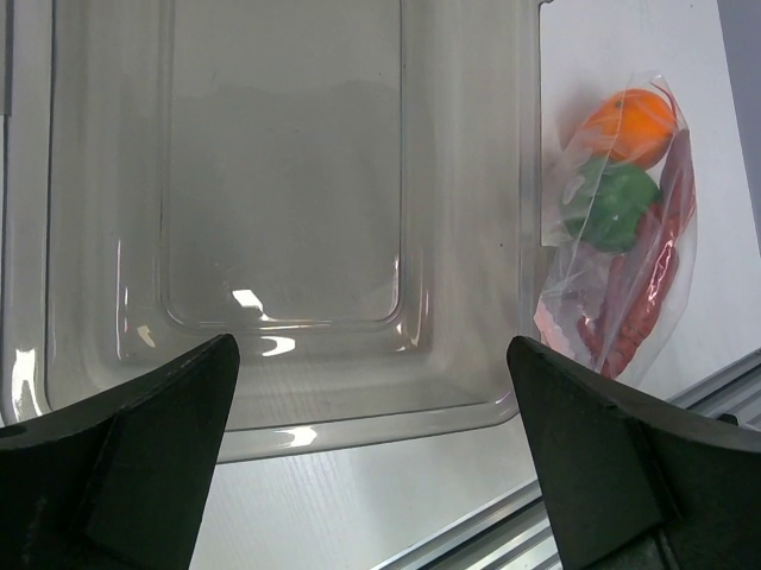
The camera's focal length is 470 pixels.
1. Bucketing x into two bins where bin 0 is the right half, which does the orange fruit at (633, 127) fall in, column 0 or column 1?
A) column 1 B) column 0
B
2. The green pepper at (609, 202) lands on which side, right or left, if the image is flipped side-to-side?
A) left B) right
A
